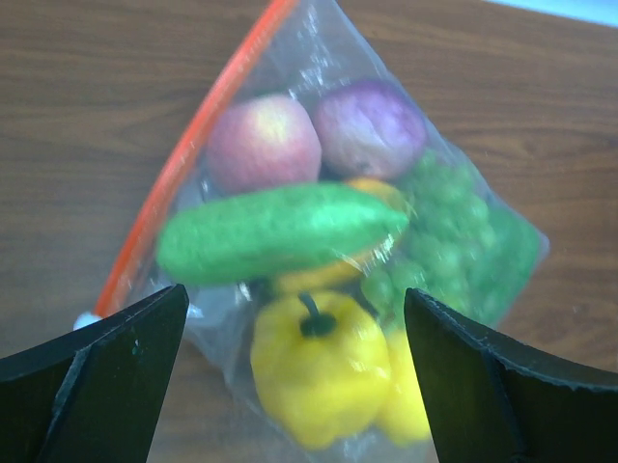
The yellow pepper at pixel 321,366 sits 180 mm from the camera.
To reach the yellow pepper at pixel 321,366, the hand has to go right.
In the pointing direction, the distance still to close between the jaws and the green cucumber at pixel 305,226 is 43 mm.
Taken left-right from the claw, the green cucumber at pixel 305,226 is located 4 mm to the right.
